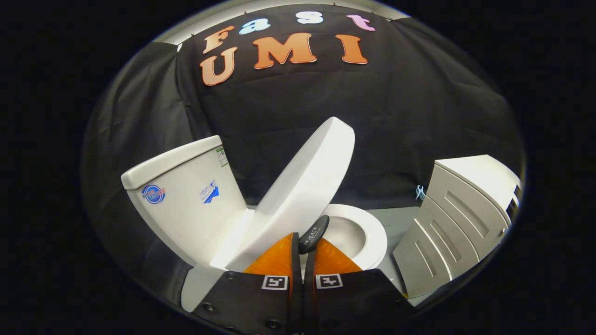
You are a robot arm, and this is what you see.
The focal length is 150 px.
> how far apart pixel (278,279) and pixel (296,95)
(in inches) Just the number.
38.3
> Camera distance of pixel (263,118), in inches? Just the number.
36.1
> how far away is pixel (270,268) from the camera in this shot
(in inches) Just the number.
3.2
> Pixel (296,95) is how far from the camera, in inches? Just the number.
32.2
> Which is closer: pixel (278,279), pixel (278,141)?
pixel (278,279)
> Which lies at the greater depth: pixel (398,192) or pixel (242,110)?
pixel (398,192)
